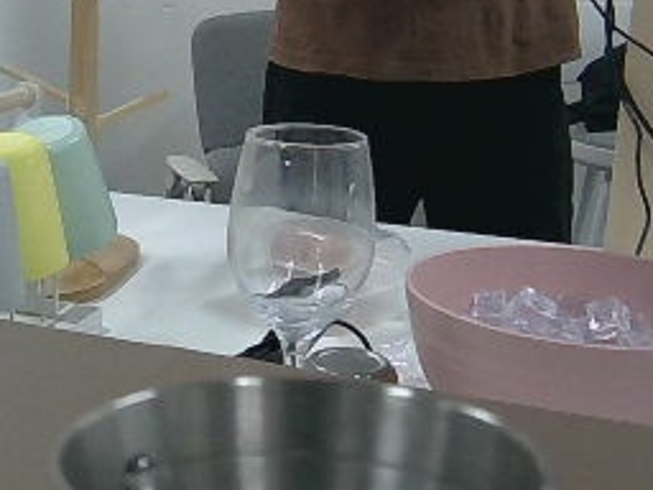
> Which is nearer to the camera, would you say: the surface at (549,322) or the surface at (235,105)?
the surface at (549,322)
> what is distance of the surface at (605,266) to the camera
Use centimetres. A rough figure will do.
about 79 cm
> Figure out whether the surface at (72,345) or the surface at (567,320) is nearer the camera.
the surface at (72,345)
